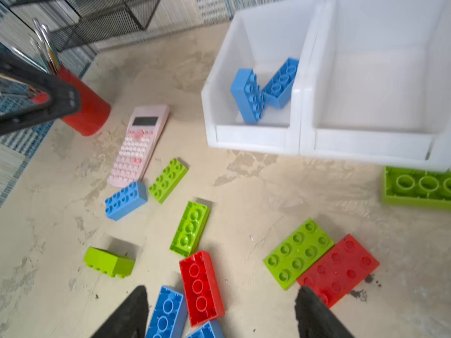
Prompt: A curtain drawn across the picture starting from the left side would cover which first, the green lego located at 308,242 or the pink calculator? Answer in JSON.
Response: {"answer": "the pink calculator"}

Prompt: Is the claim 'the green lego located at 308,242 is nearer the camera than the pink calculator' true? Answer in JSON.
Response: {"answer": "yes"}

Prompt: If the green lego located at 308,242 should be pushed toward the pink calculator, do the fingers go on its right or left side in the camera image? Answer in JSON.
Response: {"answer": "right"}

